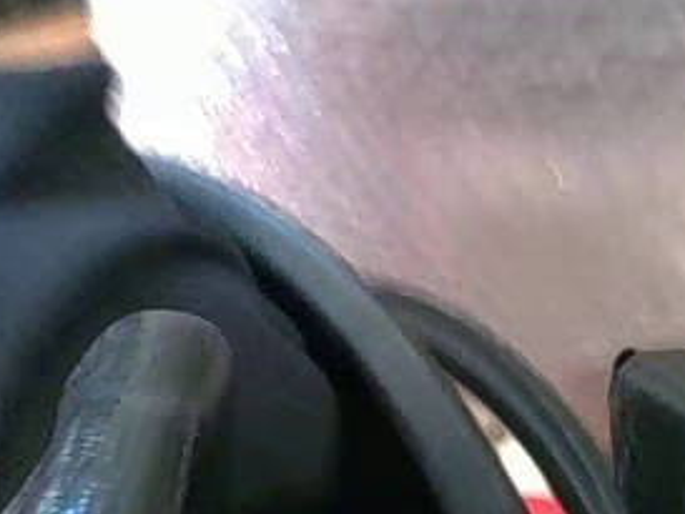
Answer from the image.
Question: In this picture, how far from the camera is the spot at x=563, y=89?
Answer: It's roughly 0.194 m from the lens.

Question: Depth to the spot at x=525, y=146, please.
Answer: The camera is 0.206 m from the spot at x=525, y=146.

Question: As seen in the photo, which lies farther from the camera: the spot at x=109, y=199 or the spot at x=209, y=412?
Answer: The spot at x=109, y=199 is the more distant one.

